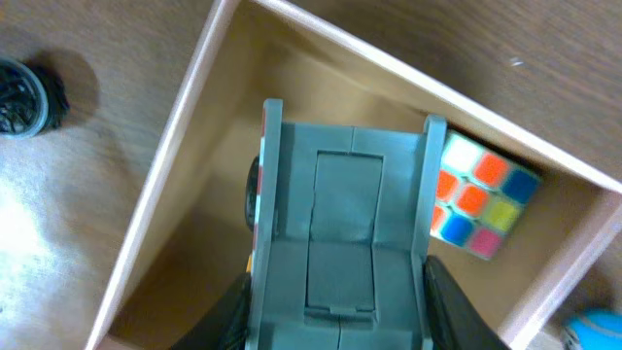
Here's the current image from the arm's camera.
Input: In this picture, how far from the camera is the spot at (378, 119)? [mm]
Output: 225mm
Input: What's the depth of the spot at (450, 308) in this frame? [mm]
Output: 68mm
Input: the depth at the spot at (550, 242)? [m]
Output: 0.148m
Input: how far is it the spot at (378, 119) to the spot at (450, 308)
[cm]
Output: 17.2cm
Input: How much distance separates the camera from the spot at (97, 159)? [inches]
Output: 9.3in
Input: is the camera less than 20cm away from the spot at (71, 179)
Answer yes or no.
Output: no
